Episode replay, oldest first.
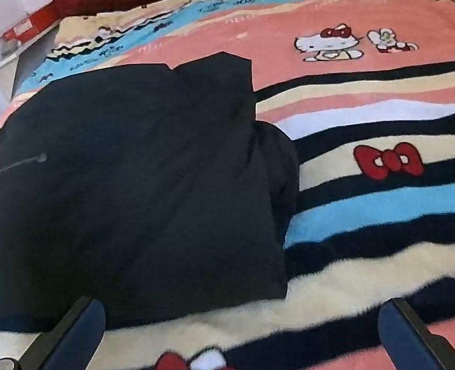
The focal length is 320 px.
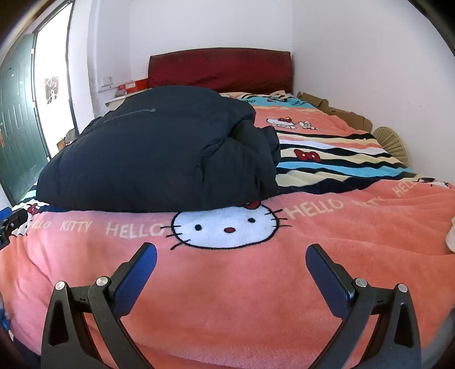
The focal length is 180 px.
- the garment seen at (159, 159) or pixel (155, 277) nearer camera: Pixel (155, 277)
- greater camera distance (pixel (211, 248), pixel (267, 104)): Pixel (267, 104)
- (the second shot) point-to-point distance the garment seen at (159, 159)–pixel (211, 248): 134 millimetres
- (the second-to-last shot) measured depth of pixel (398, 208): 274 millimetres
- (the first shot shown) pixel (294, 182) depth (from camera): 270 millimetres
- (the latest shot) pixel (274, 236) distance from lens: 211 millimetres
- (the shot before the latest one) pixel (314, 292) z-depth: 234 millimetres
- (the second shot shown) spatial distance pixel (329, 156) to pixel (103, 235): 581 millimetres
